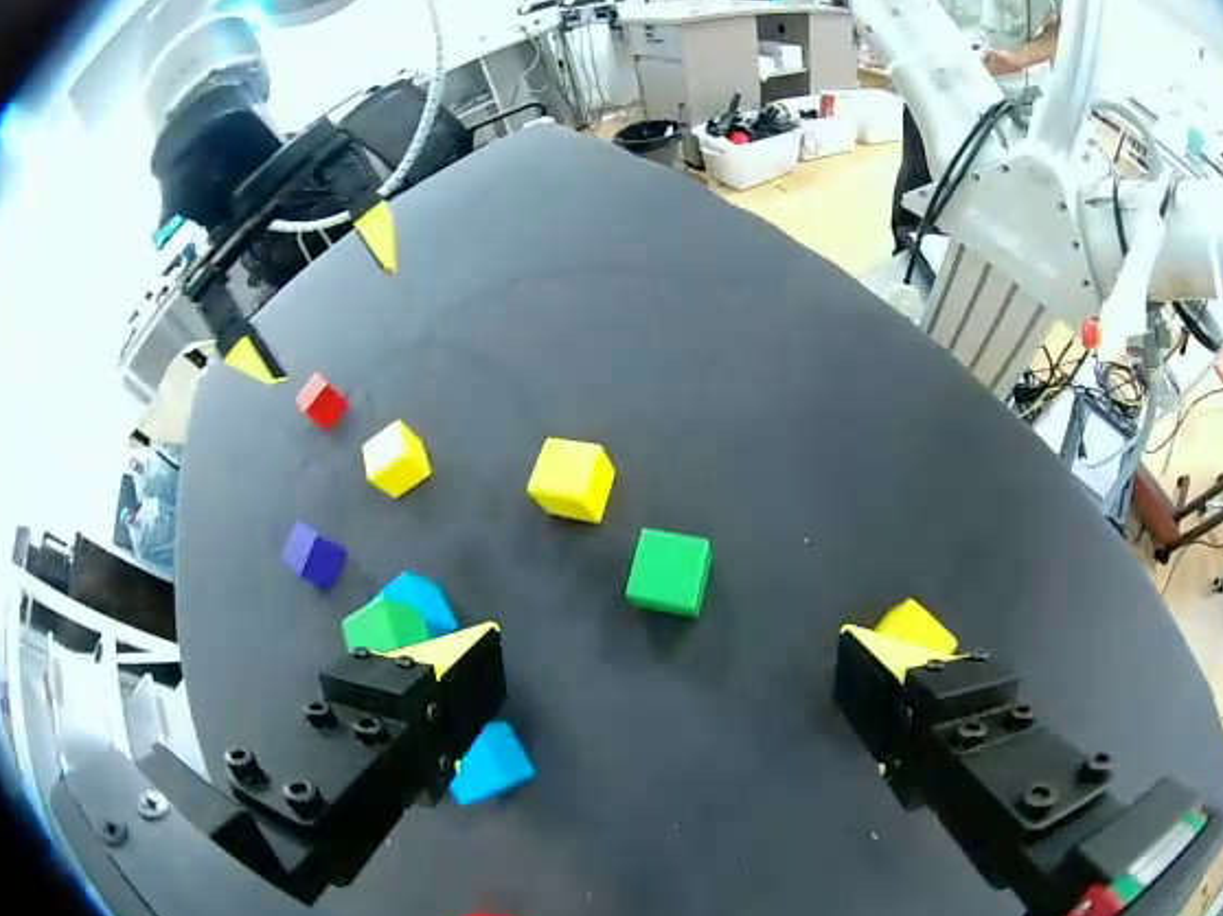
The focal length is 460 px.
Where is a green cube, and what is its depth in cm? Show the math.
Pixel: (669, 575)
Edge pixels: (662, 610), (676, 532)
Size in pixels = sqrt((676 - 662)**2 + (610 - 532)**2) = 79 px
Actual size ~ 3.4 cm
Depth = focal length * actual size / size in pixels = 460 * 3.4 / 79 = 19.8 cm
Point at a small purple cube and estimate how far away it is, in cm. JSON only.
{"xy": [307, 553], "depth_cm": 21.8}
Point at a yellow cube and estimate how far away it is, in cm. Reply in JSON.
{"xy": [395, 454], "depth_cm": 23.9}
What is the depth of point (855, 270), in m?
1.307
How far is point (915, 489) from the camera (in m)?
0.218
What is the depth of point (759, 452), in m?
0.241
